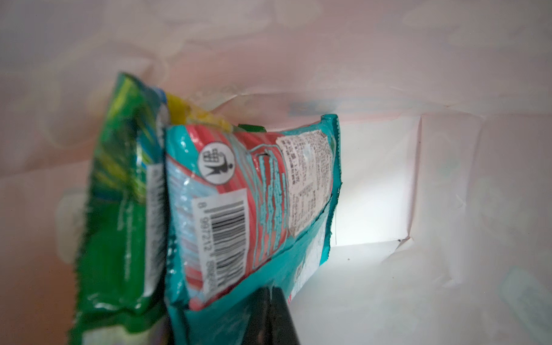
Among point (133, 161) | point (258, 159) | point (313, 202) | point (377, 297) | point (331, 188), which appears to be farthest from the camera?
point (377, 297)

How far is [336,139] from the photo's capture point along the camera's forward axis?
5.84 inches

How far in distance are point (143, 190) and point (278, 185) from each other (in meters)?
0.052

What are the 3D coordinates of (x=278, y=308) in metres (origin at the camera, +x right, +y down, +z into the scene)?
(0.001, 0.049, 0.075)

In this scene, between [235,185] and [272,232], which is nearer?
[235,185]

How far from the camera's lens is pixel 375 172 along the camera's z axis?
205 millimetres

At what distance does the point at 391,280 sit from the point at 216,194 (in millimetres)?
191

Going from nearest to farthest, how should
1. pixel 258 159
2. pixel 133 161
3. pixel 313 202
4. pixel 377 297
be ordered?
pixel 133 161 → pixel 258 159 → pixel 313 202 → pixel 377 297

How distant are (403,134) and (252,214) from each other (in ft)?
0.590

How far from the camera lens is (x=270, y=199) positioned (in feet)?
0.279

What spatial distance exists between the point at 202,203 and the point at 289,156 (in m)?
0.049

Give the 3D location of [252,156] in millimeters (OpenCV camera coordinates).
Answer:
(-9, -5, 77)

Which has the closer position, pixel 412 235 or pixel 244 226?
pixel 244 226

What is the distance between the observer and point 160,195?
5.9 cm

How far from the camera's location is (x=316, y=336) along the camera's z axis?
0.529 ft

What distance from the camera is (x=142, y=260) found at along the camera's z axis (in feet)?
0.180

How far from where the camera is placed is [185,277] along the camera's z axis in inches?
2.39

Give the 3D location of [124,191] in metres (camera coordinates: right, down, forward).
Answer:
(-0.040, 0.005, 0.053)

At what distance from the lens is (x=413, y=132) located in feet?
0.622

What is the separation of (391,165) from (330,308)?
137 mm

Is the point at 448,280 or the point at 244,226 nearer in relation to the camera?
the point at 244,226

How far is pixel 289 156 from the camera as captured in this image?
98 mm

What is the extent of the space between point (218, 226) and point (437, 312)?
20.6 centimetres
